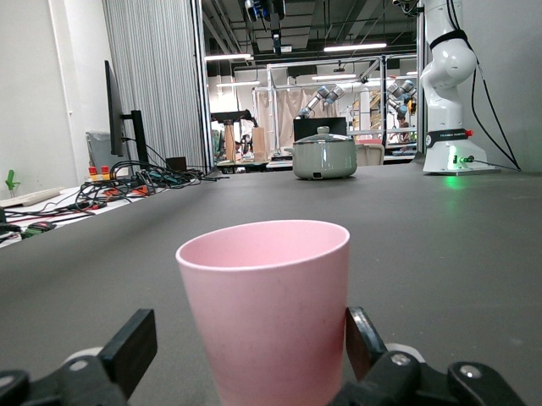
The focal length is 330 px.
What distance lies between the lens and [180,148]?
116.56 inches

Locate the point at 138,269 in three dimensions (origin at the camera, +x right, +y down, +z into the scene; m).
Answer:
(-0.151, 0.070, 0.365)

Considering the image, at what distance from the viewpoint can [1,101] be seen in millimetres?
2444

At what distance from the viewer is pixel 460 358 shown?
18.2 cm

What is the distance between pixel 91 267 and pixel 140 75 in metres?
2.924

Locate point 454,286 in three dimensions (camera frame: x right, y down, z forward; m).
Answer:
(0.151, 0.067, 0.272)

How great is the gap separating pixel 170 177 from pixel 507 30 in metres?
1.348

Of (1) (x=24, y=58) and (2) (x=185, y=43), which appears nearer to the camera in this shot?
(1) (x=24, y=58)

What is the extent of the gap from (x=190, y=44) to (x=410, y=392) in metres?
3.133

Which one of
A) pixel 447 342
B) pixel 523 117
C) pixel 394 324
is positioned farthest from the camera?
pixel 523 117

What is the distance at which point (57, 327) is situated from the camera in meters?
0.246

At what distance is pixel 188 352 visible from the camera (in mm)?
205

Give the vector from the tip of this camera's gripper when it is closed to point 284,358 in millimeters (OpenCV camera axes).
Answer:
(14, -7, -45)

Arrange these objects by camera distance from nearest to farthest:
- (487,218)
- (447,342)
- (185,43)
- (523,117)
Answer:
1. (447,342)
2. (487,218)
3. (523,117)
4. (185,43)

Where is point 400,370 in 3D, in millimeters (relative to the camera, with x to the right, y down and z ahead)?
(39, 50, 100)

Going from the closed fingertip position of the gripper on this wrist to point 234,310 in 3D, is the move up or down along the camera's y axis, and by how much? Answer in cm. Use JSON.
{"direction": "up", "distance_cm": 2.6}

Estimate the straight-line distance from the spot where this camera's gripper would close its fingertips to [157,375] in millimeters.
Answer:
68

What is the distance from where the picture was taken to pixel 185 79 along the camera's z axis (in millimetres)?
2844

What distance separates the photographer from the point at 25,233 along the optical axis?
58.6 cm

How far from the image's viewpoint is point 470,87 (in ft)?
3.584

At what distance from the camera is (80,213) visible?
2.733 feet

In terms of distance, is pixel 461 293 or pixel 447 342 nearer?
pixel 447 342

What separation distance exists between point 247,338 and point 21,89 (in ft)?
10.168

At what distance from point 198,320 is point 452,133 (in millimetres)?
1150

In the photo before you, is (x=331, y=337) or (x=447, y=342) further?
(x=447, y=342)

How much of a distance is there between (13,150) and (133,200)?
2204mm

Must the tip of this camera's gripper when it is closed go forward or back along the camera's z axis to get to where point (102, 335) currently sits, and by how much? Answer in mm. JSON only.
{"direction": "forward", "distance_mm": 66}
